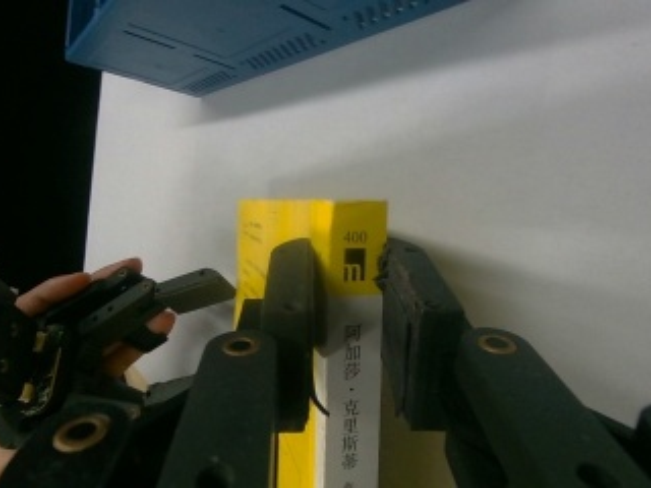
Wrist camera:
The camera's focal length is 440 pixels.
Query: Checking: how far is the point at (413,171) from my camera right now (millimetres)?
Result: 168mm
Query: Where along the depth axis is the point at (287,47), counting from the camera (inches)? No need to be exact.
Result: 8in
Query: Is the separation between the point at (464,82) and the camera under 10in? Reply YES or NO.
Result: YES
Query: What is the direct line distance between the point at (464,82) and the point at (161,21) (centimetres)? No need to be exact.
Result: 13cm
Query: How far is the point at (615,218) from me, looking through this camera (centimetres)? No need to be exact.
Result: 12cm
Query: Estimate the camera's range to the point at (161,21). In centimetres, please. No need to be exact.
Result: 19cm
